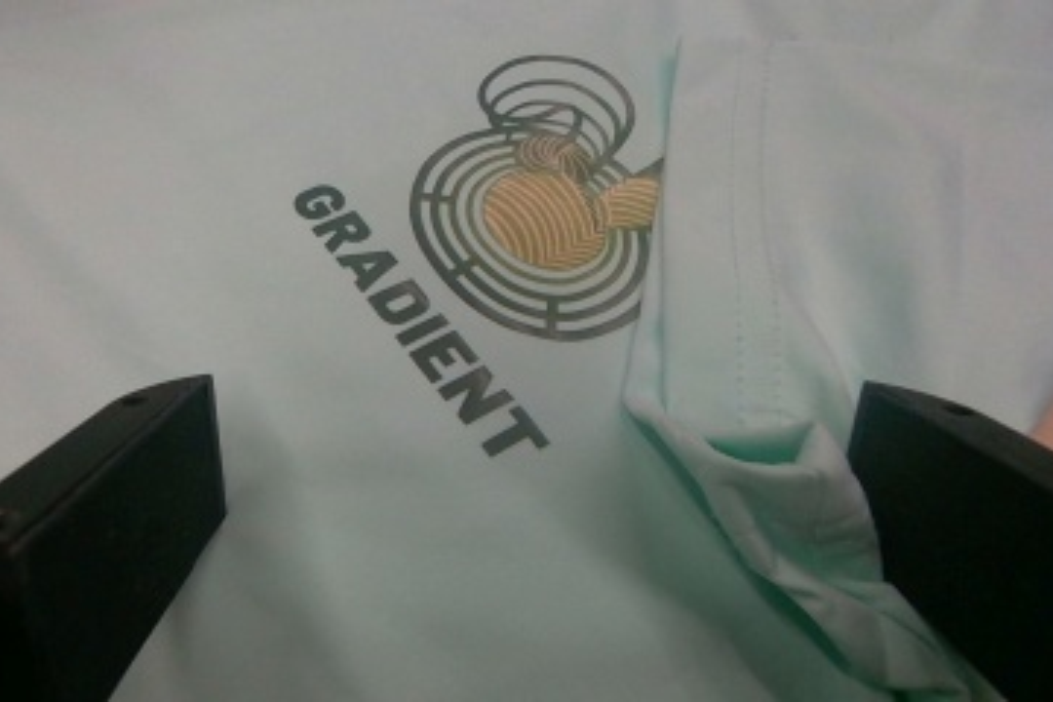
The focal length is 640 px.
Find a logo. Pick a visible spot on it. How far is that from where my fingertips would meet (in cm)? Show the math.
Where the fingertips would meet: pixel (514, 388), depth ≈ 11.2 cm
Logo: pixel (530, 212), depth ≈ 10.3 cm
Forward = object depth − fingertip depth = 10.3 − 11.2 = -0.9 cm
Right of the fingertips ≈ 0.2 cm
Down from the fingertips ≈ -2.9 cm
Straight-line distance = √(forward² + right² + down²) = √((-0.9)² + 0.2² + (-2.9)²) = 3.0 cm
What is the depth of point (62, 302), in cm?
9.5
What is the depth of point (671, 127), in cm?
11.3
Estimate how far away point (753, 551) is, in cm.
7.7
